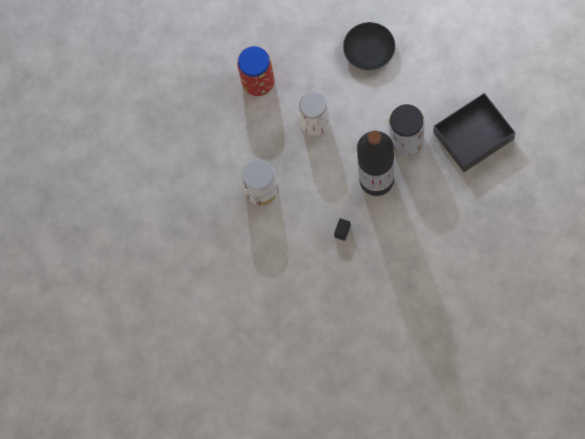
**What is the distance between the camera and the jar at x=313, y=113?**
3.89 m

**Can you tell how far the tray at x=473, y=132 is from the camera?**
3.98 m

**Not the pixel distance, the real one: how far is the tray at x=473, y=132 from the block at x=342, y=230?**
0.43 m

